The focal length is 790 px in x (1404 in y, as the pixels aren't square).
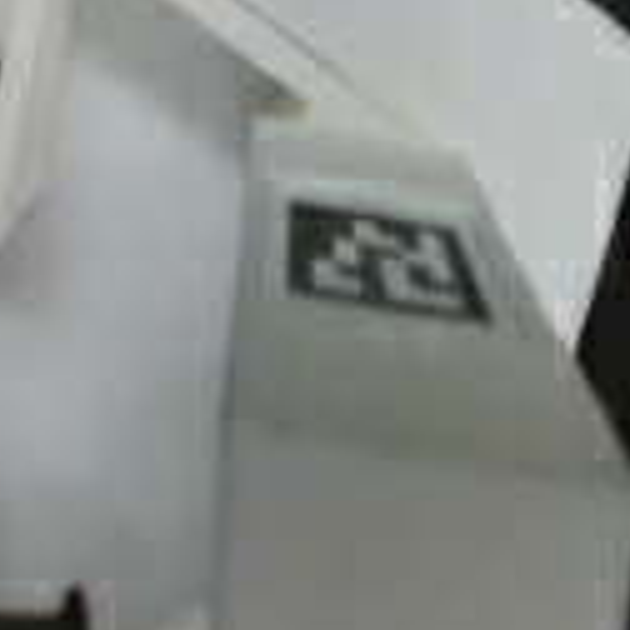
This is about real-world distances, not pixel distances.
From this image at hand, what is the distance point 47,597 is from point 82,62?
0.203 feet

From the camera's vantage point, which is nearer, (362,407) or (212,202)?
(362,407)

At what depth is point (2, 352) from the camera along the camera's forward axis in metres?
0.153

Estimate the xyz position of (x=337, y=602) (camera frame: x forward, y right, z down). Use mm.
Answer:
(59, 2, 12)

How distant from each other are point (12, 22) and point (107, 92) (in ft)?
0.095

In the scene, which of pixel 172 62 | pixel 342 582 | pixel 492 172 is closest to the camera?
pixel 342 582

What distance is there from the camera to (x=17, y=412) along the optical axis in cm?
15.5

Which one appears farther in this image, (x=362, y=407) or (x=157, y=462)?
(x=157, y=462)

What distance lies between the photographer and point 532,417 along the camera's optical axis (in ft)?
0.210

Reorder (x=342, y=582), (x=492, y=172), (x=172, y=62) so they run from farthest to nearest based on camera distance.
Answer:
1. (x=172, y=62)
2. (x=492, y=172)
3. (x=342, y=582)

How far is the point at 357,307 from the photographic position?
0.249 feet

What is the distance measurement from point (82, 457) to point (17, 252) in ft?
0.085

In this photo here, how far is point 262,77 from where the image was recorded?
0.478 feet

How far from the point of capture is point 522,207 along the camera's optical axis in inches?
4.92

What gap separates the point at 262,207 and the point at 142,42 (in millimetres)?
60

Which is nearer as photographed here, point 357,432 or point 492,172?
point 357,432

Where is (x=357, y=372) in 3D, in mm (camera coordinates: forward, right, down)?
(66, 4, 3)

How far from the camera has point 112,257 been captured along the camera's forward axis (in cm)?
15.1

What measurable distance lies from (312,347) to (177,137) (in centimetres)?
8.5

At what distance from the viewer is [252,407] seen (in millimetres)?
60

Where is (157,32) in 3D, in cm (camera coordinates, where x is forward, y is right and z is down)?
(14.4, -2.9, -2.9)

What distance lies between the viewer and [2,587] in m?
0.162
